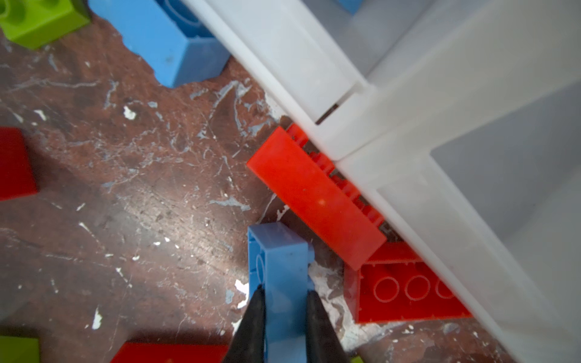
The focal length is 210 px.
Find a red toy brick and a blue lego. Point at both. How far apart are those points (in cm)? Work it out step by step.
Red toy brick: at (297, 178), depth ~ 8.1 cm
Blue lego: at (166, 35), depth ~ 6.8 cm
Offset in the image plane ~ 6.3 cm
Depth offset = 8.1 - 6.8 = 1.3 cm
Distance = sqrt(offset in the image plane**2 + depth offset**2) = sqrt(6.3**2 + 1.3**2) = 6.4 cm
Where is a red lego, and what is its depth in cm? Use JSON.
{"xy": [394, 290], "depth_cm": 10.3}
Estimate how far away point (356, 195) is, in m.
0.086
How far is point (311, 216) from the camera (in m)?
0.083
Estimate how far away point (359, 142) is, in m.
0.070
